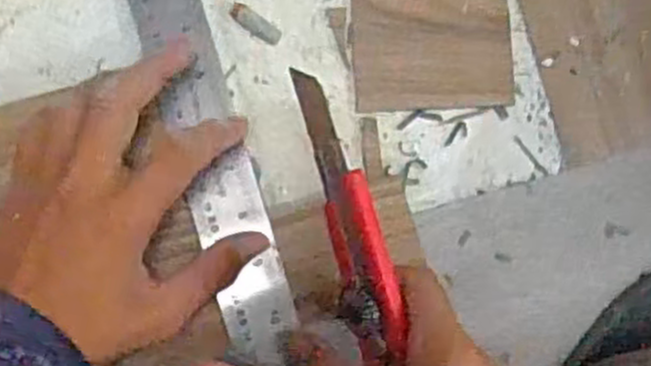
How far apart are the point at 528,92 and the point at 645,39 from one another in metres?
0.071

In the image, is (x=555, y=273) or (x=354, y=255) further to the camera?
(x=555, y=273)

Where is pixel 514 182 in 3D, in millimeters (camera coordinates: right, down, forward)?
(101, -1, 420)

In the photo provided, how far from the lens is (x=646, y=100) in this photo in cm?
42.2

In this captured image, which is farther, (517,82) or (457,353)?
(517,82)

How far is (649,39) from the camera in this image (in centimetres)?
42.5

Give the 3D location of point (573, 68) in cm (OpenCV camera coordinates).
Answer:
(13.4, -6.2, 42.4)

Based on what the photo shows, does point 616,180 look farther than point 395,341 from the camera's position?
Yes

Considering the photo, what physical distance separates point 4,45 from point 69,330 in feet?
0.529

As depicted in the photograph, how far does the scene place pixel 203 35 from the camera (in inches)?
16.53

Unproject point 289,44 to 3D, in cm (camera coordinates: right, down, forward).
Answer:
(-1.9, -7.3, 42.3)

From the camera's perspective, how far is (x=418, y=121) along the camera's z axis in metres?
0.420

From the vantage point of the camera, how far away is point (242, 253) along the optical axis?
401mm

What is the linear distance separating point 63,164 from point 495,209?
0.712 feet

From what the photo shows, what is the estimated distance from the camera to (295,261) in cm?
40.7

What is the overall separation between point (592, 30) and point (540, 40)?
0.029m

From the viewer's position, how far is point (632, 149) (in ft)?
1.372

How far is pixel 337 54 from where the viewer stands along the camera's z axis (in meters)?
0.423

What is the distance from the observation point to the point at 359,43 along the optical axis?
16.59 inches

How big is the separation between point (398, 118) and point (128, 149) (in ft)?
0.462

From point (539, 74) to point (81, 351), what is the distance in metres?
0.269
